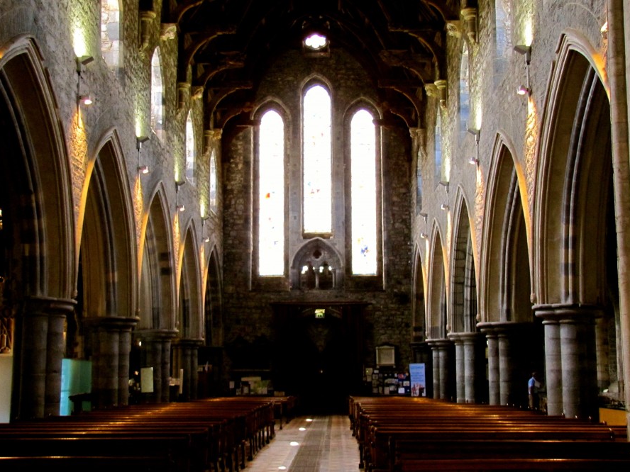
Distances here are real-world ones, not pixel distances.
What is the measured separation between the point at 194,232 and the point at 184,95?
440cm

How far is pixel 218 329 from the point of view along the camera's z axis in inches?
1245

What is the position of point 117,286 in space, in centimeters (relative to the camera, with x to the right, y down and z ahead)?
(-415, 107, 1854)

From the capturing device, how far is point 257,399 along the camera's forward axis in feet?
73.8

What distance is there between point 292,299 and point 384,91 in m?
8.19

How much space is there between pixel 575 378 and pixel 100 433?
26.0 feet

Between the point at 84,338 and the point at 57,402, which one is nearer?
the point at 57,402

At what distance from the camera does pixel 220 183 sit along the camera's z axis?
105 ft

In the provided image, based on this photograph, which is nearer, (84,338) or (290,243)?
(84,338)

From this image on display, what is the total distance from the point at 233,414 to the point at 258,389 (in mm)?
16457

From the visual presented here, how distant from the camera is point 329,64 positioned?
108ft

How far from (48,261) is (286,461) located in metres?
5.16

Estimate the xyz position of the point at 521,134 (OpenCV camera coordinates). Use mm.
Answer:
(3634, -1789, 15595)

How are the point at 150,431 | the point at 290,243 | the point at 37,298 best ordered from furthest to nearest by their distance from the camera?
1. the point at 290,243
2. the point at 37,298
3. the point at 150,431

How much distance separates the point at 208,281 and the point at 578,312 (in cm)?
1874

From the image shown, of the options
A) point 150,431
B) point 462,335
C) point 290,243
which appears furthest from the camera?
point 290,243

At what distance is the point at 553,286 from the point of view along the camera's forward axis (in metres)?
14.7

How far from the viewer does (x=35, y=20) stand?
12925mm

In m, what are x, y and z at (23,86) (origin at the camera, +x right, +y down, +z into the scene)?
(-4.34, -2.24, 13.13)

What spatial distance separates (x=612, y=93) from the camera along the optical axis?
30.7 ft

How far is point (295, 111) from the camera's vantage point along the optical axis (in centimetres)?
3277

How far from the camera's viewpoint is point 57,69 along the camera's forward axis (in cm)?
1400

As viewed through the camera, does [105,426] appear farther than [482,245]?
No
